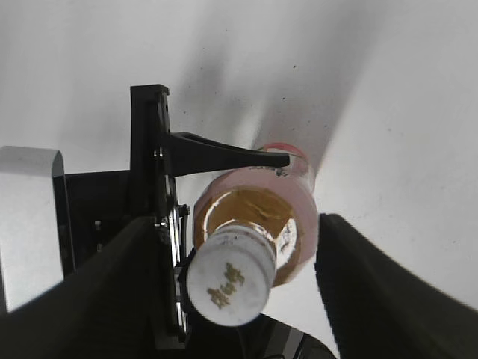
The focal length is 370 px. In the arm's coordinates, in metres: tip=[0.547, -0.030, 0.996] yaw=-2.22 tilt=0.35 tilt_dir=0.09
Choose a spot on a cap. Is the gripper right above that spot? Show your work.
Cap: at (228, 282)
Where the gripper would land: (237, 242)
Offset right in the image ~ -0.001 m
Offset up in the image ~ -0.010 m
Image right, in the arm's axes = (cos(yaw), sin(yaw)) = (cos(-2.22), sin(-2.22)) = (-0.605, -0.797)
Image up, in the arm's axes = (-sin(yaw), cos(yaw)) = (0.797, -0.605)
Move = offset right * image right + offset up * image up = -0.001 * (-0.605, -0.797) + (-0.010) * (0.797, -0.605) = (-0.007, 0.007) m
Goal = tip + move = (0.547, -0.030) + (-0.007, 0.007) = (0.540, -0.023) m
Length of the move = sqrt((-0.007)**2 + 0.007**2) = 0.010 m
Lined up (within 0.02 m)? 0.010 < 0.02, so yes
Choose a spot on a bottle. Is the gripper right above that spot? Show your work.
Bottle: at (258, 213)
Where the gripper would land: (237, 242)
Offset right in the image ~ 0.003 m
Offset up in the image ~ 0.003 m
Image right, in the arm's axes = (cos(yaw), sin(yaw)) = (cos(-2.22), sin(-2.22)) = (-0.605, -0.797)
Image up, in the arm's axes = (-sin(yaw), cos(yaw)) = (0.797, -0.605)
Move = offset right * image right + offset up * image up = 0.003 * (-0.605, -0.797) + 0.003 * (0.797, -0.605) = (0.001, -0.004) m
Goal = tip + move = (0.547, -0.030) + (0.001, -0.004) = (0.548, -0.034) m
Length of the move = sqrt(0.001**2 + (-0.004)**2) = 0.004 m
Lined up (within 0.02 m)? 0.004 < 0.02, so yes
